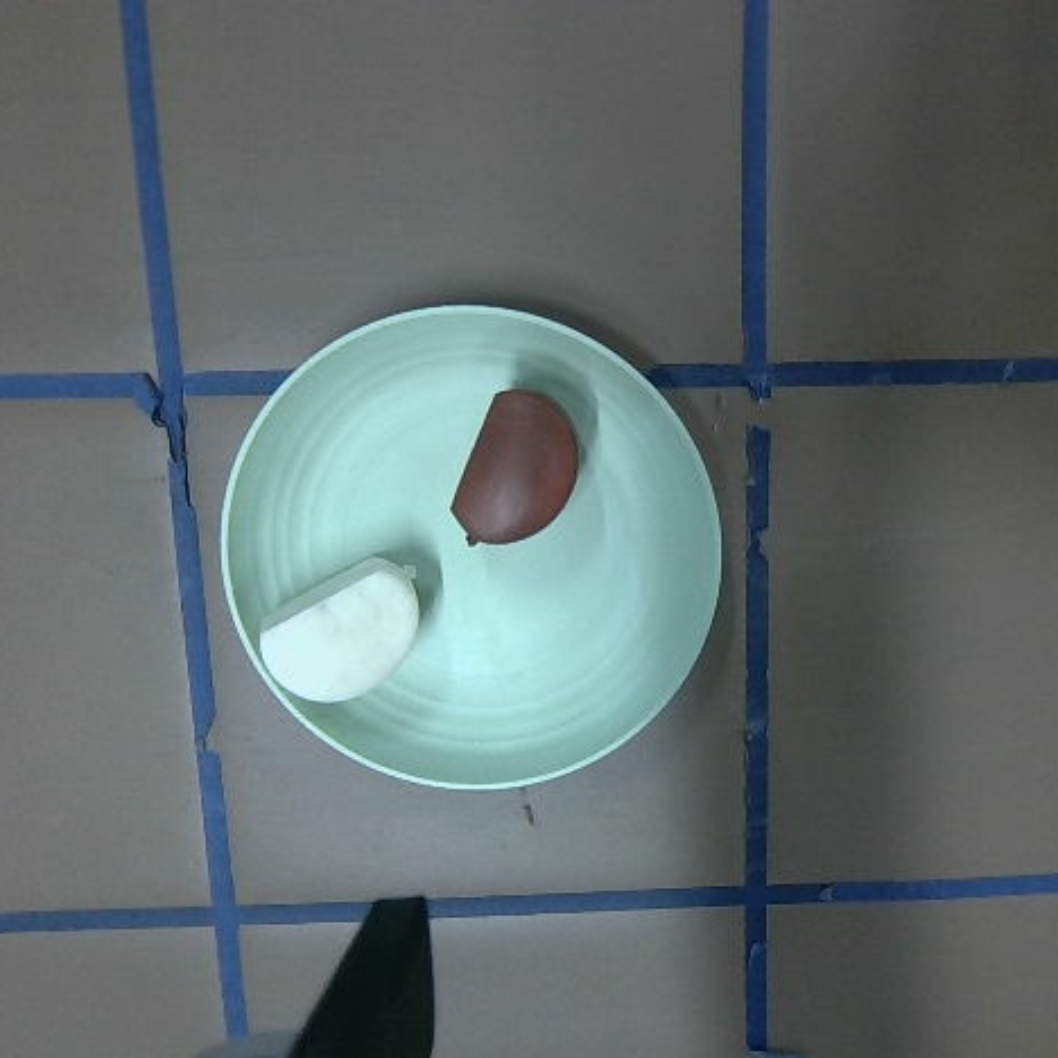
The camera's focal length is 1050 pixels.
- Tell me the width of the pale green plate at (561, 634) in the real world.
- I'd say 20.0 cm.
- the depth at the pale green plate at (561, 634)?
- Estimated at 45.6 cm.
